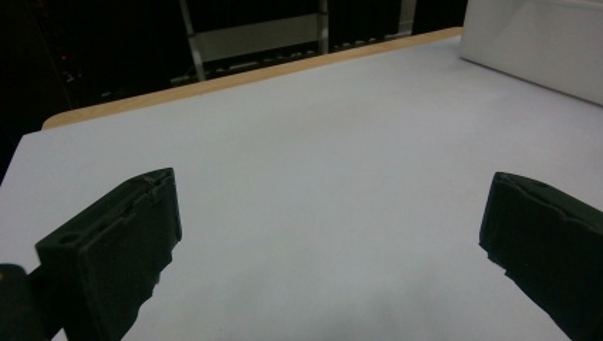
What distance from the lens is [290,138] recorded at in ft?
1.010

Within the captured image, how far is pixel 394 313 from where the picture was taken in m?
0.165

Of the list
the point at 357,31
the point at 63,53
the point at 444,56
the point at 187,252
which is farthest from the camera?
the point at 357,31

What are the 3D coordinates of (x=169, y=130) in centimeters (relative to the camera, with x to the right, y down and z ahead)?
(-14.0, -4.4, 33.1)

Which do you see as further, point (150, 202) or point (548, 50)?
point (548, 50)

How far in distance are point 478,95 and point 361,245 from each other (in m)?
0.276

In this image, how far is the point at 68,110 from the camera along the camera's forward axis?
1.173 meters

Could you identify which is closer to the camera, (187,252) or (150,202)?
(150,202)

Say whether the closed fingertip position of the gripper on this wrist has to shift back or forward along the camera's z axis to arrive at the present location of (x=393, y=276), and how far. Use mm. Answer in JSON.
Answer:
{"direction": "forward", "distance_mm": 71}

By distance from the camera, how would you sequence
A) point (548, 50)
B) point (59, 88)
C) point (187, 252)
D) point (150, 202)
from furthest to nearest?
point (59, 88) > point (548, 50) > point (187, 252) > point (150, 202)

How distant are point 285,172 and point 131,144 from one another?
0.549ft

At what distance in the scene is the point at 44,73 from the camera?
1.081 meters

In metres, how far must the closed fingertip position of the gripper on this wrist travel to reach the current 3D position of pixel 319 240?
0.102

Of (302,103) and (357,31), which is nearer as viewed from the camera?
(302,103)

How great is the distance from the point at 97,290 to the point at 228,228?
0.526ft

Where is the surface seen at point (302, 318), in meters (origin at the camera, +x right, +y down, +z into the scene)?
(0.001, 0.080, 0.165)

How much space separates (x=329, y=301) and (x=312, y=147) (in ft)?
0.510

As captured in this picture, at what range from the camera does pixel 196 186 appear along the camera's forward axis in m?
0.254

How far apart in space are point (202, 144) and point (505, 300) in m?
0.270

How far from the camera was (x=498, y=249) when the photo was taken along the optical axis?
0.088m

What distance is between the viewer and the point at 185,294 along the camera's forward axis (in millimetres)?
178

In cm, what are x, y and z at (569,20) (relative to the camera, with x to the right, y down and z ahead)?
(28.7, -16.0, 32.7)

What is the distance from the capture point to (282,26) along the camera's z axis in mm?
1708

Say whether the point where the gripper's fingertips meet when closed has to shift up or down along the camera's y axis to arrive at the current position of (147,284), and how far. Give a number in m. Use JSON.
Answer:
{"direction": "down", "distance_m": 0.021}

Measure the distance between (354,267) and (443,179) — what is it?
0.377ft

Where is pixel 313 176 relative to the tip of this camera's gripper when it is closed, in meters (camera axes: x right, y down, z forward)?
(0.001, -0.001, 0.147)

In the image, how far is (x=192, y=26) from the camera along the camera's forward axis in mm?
1518
